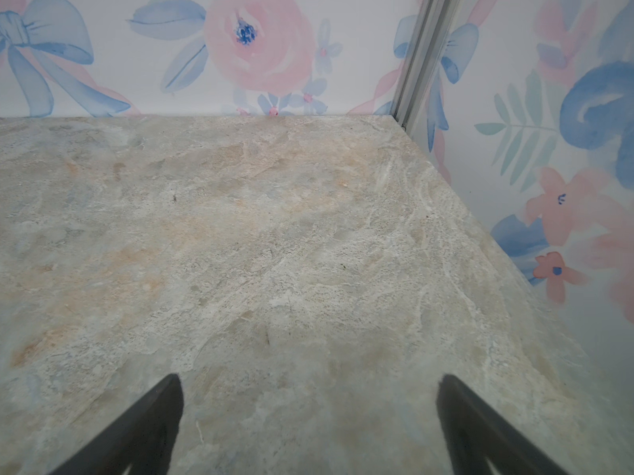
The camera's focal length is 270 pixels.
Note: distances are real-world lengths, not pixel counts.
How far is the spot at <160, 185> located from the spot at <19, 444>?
~0.199 meters
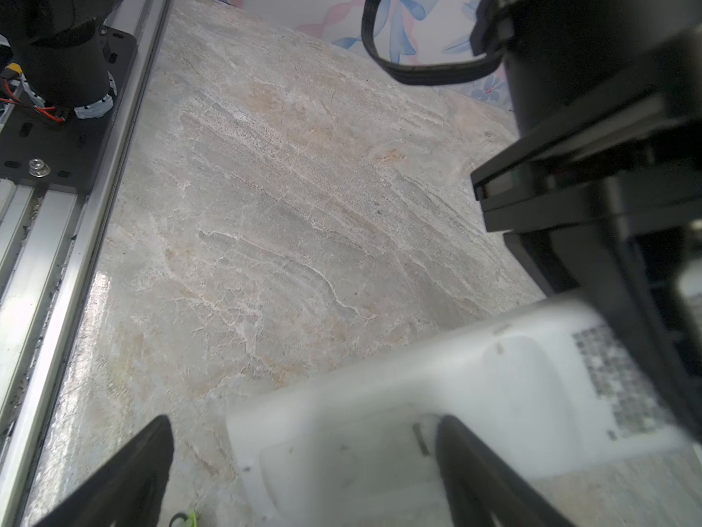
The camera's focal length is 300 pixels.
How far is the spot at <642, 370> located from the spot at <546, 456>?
~0.035 meters
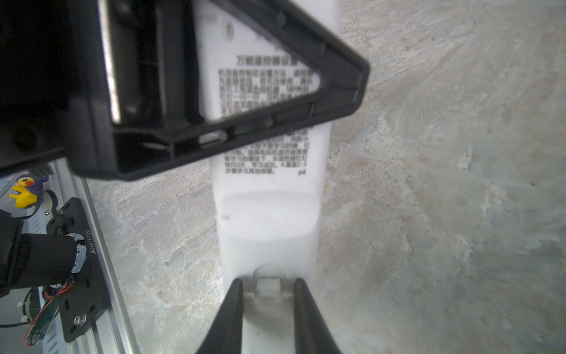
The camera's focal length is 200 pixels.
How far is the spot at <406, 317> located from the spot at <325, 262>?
~0.072 meters
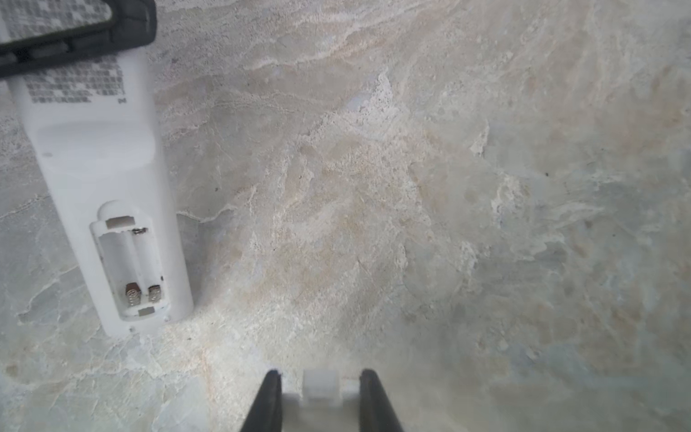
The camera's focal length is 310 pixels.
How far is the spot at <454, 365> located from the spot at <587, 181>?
~0.139 meters
